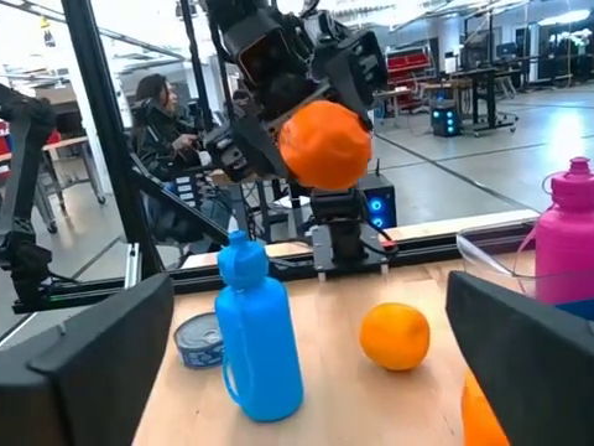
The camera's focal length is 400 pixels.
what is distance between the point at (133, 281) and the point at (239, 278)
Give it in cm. about 37.3 cm
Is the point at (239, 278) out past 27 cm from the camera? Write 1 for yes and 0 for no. 1
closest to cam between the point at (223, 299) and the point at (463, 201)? the point at (223, 299)
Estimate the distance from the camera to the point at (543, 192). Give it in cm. about 327.5 cm
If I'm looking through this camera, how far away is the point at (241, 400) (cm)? about 40.6 cm
